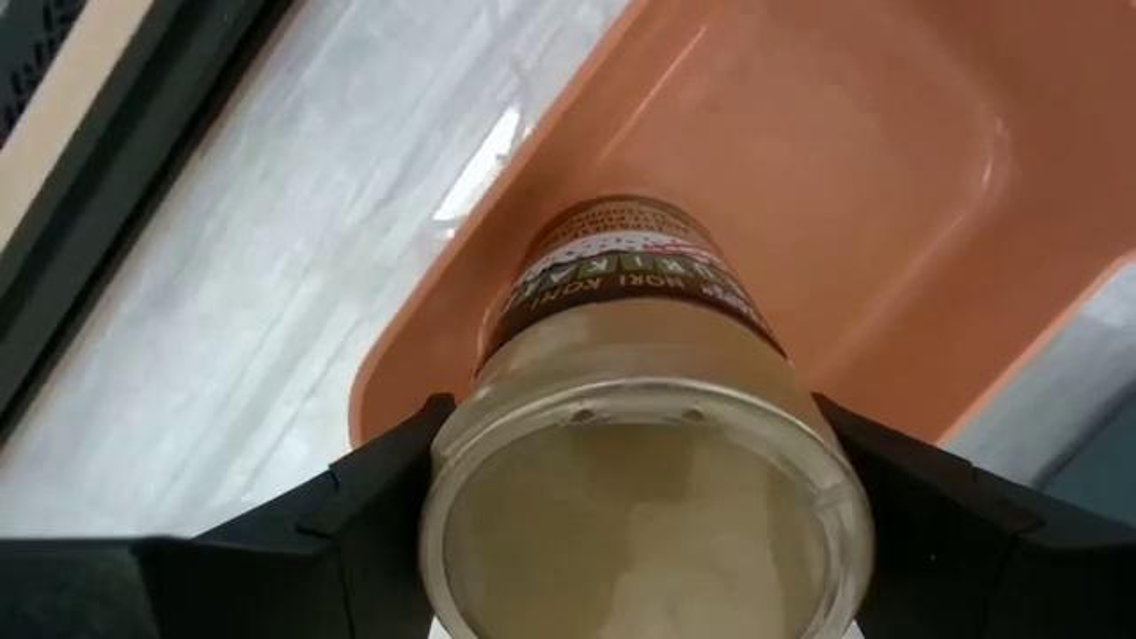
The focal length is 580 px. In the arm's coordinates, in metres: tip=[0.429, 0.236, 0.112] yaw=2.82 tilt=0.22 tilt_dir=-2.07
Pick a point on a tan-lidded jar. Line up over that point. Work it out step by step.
Tan-lidded jar: at (648, 506)
Spot straight below the gripper: (626, 425)
Error right in the image: about -0.002 m
Error up in the image: about 0.000 m
Image right, in the arm's axes = (cos(yaw), sin(yaw)) = (cos(2.82), sin(2.82)) = (-0.949, 0.316)
Image up, in the arm's axes = (-sin(yaw), cos(yaw)) = (-0.316, -0.949)
Move = error right * image right + error up * image up = -0.002 * (-0.949, 0.316) + 0.000 * (-0.316, -0.949) = (0.002, -0.001) m
Target = tip + move = (0.429, 0.236) + (0.002, -0.001) = (0.431, 0.235) m
Distance to move = sqrt(0.002^2 + (-0.001)^2) = 0.002 m
Lined up before the move (within 0.02 m)? 0.002 < 0.02, so yes
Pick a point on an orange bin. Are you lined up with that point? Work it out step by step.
Orange bin: at (890, 139)
Spot straight below the gripper: (626, 425)
Error right in the image: about 0.097 m
Error up in the image: about 0.069 m
Image right, in the arm's axes = (cos(yaw), sin(yaw)) = (cos(2.82), sin(2.82)) = (-0.949, 0.316)
Image up, in the arm's axes = (-sin(yaw), cos(yaw)) = (-0.316, -0.949)
Move = error right * image right + error up * image up = 0.097 * (-0.949, 0.316) + 0.069 * (-0.316, -0.949) = (-0.114, -0.035) m
Target = tip + move = (0.429, 0.236) + (-0.114, -0.035) = (0.315, 0.201) m
Distance to move = sqrt((-0.114)^2 + (-0.035)^2) = 0.119 m
Lined up (within 0.02 m)? 0.119 >= 0.02, so no
